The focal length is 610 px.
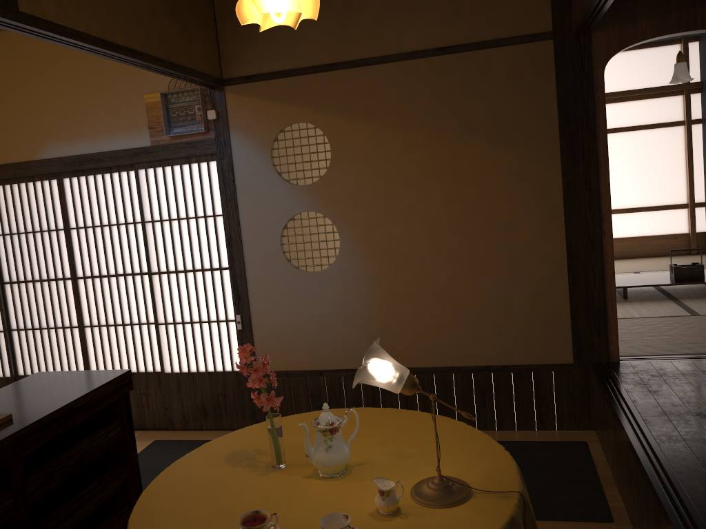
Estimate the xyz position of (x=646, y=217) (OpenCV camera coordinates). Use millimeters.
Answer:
(5495, -553, 11448)

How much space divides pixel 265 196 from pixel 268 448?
213cm

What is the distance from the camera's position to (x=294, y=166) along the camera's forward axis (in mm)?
5778

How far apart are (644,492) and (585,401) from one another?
1.40m

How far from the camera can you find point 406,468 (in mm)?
2136

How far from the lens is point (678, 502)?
2.24 m

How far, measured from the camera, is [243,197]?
4.23 meters

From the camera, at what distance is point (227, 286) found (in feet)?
20.1

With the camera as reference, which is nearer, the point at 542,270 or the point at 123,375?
the point at 123,375

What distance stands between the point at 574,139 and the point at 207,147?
241cm

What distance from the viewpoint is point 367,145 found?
3991 mm

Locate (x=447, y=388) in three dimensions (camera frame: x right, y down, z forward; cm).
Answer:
(63, 94, 406)

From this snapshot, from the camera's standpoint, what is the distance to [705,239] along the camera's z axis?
7.46 metres

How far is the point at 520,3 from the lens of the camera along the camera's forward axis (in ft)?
12.1

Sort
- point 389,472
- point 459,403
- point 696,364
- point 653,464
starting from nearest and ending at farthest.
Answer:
1. point 389,472
2. point 653,464
3. point 696,364
4. point 459,403

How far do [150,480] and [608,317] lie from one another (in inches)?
118

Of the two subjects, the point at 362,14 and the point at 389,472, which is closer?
the point at 389,472

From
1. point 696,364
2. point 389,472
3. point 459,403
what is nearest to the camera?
point 389,472

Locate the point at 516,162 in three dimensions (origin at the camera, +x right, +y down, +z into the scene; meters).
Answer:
(1.02, -0.52, 3.79)

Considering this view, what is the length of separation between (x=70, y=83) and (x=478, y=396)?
142 inches

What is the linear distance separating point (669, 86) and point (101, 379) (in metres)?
7.18

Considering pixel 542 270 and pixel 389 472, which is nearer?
pixel 389 472

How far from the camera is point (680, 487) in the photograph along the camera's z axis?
231 centimetres
